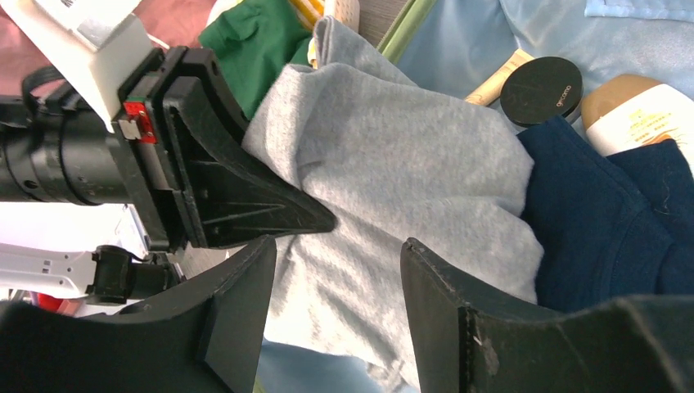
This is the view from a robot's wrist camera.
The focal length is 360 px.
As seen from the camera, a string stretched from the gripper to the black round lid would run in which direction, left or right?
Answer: Right.
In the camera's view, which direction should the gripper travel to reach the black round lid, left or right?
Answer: Right.
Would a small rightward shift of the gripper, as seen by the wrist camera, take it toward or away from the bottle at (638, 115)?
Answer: Toward.
